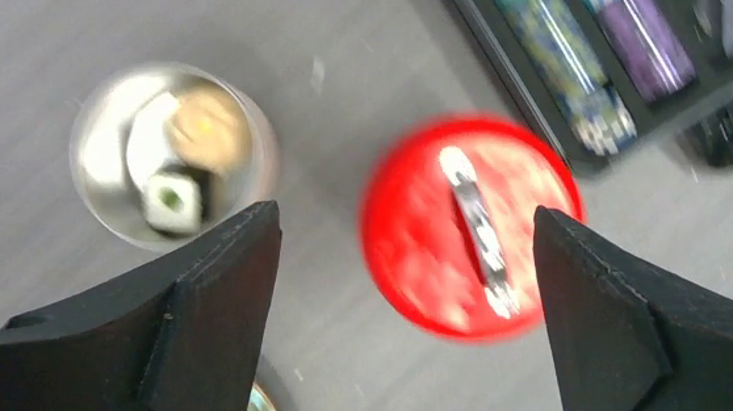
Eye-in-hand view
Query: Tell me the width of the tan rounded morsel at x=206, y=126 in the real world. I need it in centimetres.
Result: ~5.3 centimetres
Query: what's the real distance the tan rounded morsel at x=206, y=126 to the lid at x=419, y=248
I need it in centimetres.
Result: ~19.3 centimetres
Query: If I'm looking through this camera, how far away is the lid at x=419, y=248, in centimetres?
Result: ~25.9 centimetres
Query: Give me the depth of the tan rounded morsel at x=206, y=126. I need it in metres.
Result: ~0.377 metres
